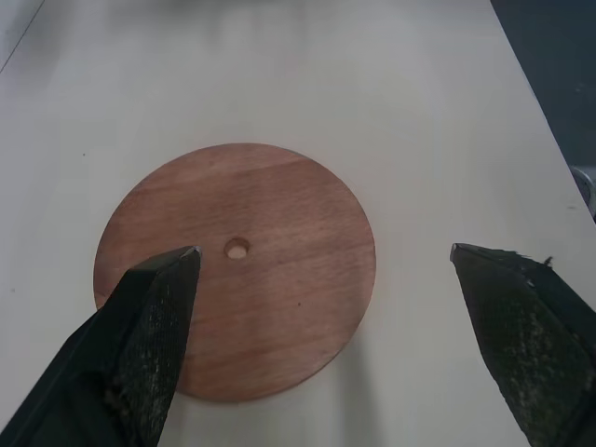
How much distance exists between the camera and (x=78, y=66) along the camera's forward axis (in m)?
0.285

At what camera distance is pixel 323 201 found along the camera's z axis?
0.203 m

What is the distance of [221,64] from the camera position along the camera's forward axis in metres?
0.280

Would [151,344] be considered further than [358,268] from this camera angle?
No

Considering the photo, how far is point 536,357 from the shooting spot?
0.067 meters

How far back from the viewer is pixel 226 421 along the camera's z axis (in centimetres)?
16.0

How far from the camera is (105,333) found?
0.060 m

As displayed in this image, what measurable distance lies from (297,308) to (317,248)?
0.033 m

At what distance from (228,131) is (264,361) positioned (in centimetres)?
14.9

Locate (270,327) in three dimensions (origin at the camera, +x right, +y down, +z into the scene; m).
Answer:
(-0.013, 0.047, 0.170)

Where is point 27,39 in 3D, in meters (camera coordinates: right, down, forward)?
(-0.227, -0.156, 0.305)

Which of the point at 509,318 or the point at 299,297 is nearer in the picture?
the point at 509,318

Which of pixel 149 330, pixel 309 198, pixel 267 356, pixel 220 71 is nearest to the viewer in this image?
pixel 149 330

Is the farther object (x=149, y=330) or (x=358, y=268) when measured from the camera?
(x=358, y=268)

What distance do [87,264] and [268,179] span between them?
10.9 cm

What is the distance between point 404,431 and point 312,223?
10.6 centimetres

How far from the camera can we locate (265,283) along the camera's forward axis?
180 millimetres

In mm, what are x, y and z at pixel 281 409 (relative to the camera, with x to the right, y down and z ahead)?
(-7, 82, 163)

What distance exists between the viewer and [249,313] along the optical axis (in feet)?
0.568

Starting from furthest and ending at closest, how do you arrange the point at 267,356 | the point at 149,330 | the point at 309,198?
the point at 309,198, the point at 267,356, the point at 149,330

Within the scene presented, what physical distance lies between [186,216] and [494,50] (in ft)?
0.888

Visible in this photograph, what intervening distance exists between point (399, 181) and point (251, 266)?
10.4 cm

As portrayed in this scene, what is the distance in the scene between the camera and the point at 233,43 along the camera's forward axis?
0.963 feet
